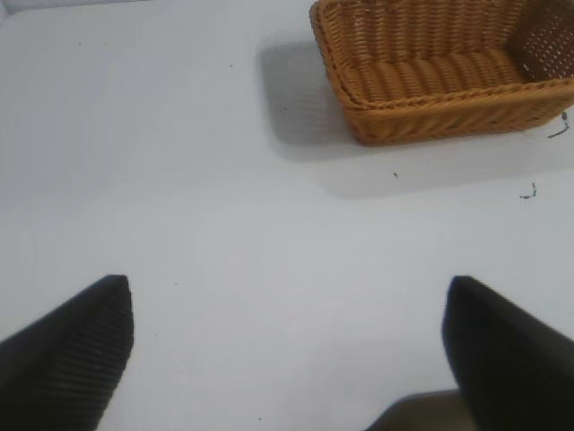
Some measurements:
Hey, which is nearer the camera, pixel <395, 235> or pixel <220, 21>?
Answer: pixel <395, 235>
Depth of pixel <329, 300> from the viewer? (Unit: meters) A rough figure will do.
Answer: 0.36
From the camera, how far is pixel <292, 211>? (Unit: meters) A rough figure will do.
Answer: 0.41
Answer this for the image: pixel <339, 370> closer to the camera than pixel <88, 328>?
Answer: Nope.
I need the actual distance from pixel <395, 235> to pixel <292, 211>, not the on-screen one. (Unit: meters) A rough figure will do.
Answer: 0.09
